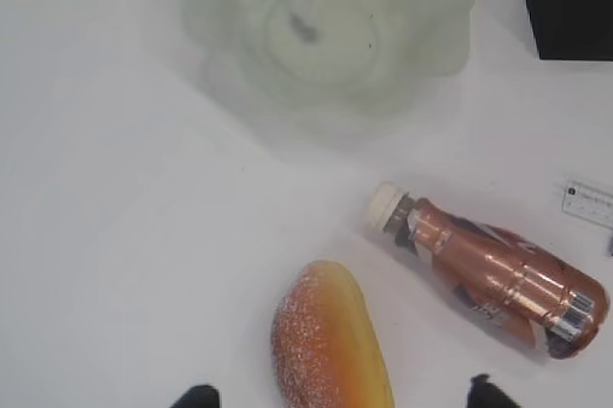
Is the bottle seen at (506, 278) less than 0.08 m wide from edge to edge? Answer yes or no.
yes
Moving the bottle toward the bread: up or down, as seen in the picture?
down
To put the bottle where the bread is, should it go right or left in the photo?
left
